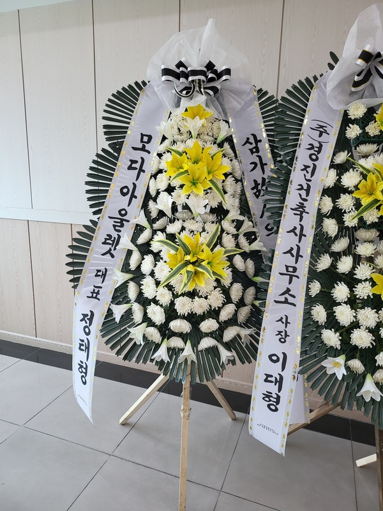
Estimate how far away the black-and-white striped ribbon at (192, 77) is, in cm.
150.0
